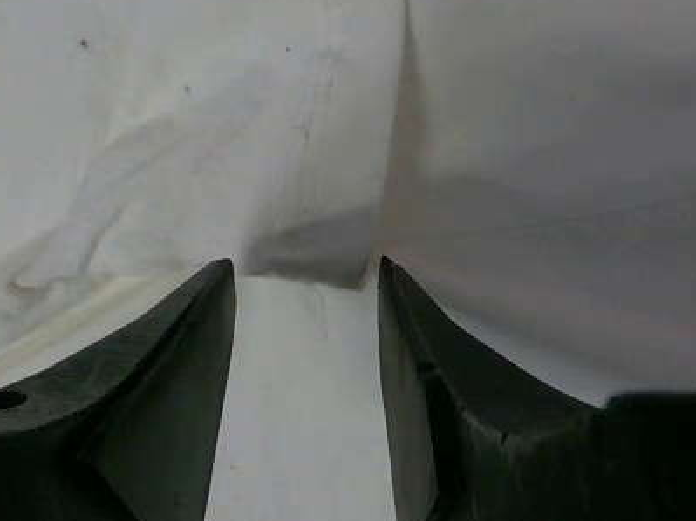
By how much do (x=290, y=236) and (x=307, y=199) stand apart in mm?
10

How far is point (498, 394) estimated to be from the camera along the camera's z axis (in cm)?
8.1

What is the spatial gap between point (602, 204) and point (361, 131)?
0.054 meters

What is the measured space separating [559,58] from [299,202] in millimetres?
66

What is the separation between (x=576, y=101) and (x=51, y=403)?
111 millimetres

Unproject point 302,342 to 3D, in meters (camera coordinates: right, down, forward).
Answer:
(-0.012, 0.022, 0.189)

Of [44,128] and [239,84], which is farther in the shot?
[44,128]

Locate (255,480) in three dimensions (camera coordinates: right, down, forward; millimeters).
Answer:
(-29, 67, 217)

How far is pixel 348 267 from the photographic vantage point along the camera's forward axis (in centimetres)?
16.8

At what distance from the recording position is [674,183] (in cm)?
14.0

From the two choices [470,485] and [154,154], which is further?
[154,154]

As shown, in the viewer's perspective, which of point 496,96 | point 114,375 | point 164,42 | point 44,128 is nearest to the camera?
point 114,375

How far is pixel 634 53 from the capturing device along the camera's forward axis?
131 millimetres

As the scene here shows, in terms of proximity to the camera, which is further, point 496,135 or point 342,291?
point 342,291

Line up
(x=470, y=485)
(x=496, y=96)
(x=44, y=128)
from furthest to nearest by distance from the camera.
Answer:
1. (x=44, y=128)
2. (x=496, y=96)
3. (x=470, y=485)

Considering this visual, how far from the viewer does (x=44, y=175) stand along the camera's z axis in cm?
19.7

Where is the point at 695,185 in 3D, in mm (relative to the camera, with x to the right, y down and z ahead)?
(70, -15, 139)

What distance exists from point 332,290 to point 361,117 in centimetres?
4.8

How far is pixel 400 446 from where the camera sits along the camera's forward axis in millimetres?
112

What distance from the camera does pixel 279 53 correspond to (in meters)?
0.154

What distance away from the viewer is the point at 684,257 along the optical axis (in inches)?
5.81

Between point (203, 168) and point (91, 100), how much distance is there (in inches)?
1.68

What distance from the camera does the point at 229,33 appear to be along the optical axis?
0.157 metres
